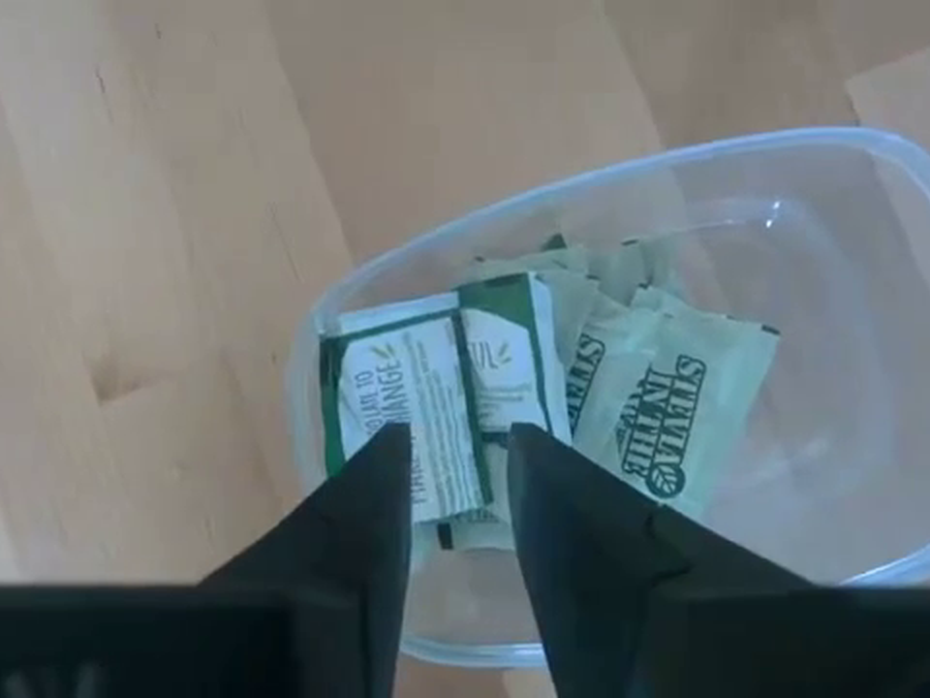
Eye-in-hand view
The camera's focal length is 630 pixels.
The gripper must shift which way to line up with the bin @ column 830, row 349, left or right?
right

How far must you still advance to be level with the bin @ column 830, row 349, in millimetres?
61

